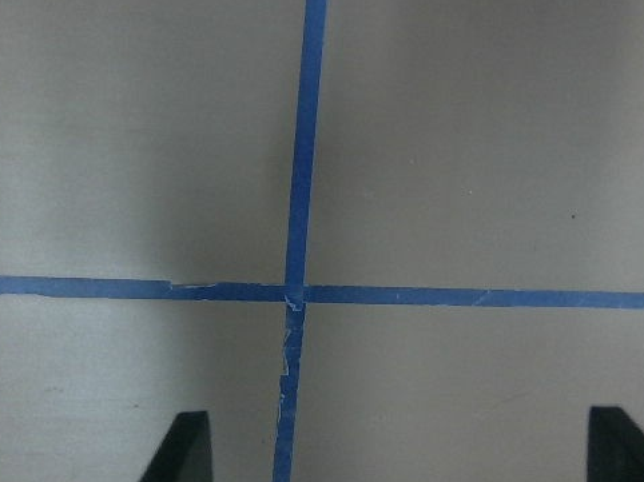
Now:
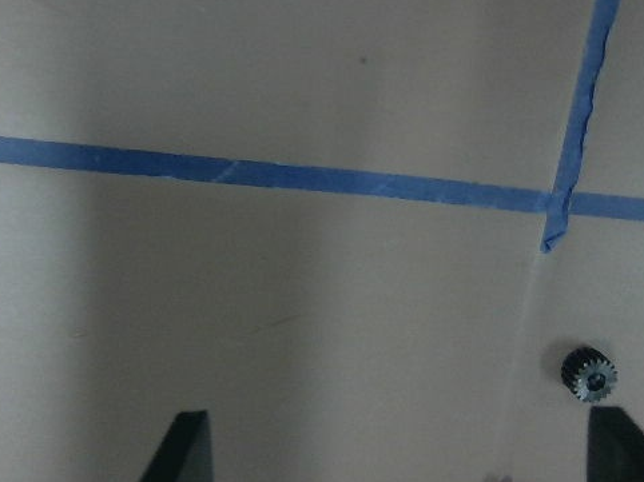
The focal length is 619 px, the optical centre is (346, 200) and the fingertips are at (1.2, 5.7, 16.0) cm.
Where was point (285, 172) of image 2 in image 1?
[519, 295]
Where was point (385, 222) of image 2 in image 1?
[584, 324]
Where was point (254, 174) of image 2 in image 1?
[500, 298]
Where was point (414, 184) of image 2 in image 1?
[604, 297]
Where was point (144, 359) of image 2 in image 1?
[422, 432]
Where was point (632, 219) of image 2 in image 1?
out of view
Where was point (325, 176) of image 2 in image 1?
[545, 296]
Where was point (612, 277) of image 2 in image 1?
out of view
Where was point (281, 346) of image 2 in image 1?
[512, 416]
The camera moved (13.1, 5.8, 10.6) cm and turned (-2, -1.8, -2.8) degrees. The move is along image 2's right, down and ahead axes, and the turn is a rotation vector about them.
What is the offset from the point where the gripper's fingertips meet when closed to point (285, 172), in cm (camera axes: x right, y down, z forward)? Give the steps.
Match in image 1: (519, 295)
Lens distortion: small
Without the rotation = (519, 295) rotated by (2, 1.8, 2.8) degrees = (535, 283)
Shift in x = 535 − 285 = 250 px
Pixels from centre = 535 − 346 = 189 px
Depth = (focal length × move right − pixels from centre × move ahead) / shift = (619 × 13.1 − 189 × 10.6) / 250 = (8108.9 − 2003.4) / 250 = 6105.5 / 250 = 24.4 cm
Right of the camera = (x − centre x) × depth / focal length = (285 − 346) × 24.4 / 619 = -2.4 cm
Down from the camera = (y − centre y) × depth / focal length = (172 − 200) × 24.4 / 619 = -1.1 cm
Offset = (right, down, depth) − fingertips = (-2.4, -1.1, 24.4) − (1.2, 5.7, 16.0) = (-3.6, -6.8, 8.4) cm
If I closed now, would that point be between the fingertips? no
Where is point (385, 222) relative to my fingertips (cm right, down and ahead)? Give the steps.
Match in image 1: (584, 324)
Lens distortion: small
Without the rotation = (584, 324) rotated by (2, 1.8, 2.8) degrees = (599, 315)
Shift in x = 599 − 385 = 214 px
Pixels from centre = 599 − 346 = 253 px
Depth = (focal length × move right − pixels from centre × move ahead) / shift = (619 × 13.1 − 253 × 10.6) / 214 = (8108.9 − 2681.8) / 214 = 5427.1 / 214 = 25.4 cm
Right of the camera = (x − centre x) × depth / focal length = (385 − 346) × 25.4 / 619 = 1.6 cm
Down from the camera = (y − centre y) × depth / focal length = (222 − 200) × 25.4 / 619 = 0.9 cm
Offset = (right, down, depth) − fingertips = (1.6, 0.9, 25.4) − (1.2, 5.7, 16.0) = (0.4, -4.8, 9.4) cm
If I closed now, would that point be between the fingertips? no
